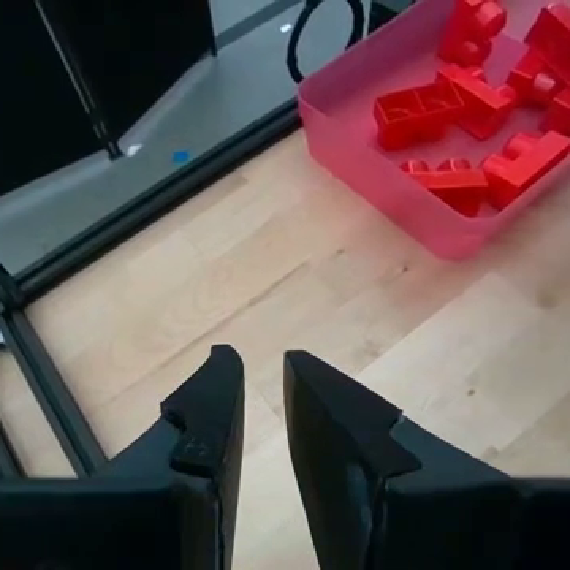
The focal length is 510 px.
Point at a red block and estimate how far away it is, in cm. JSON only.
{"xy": [488, 102], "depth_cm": 41.7}
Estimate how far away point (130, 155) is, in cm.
189.7
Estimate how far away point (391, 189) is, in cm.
38.8
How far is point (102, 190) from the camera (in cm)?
184.0
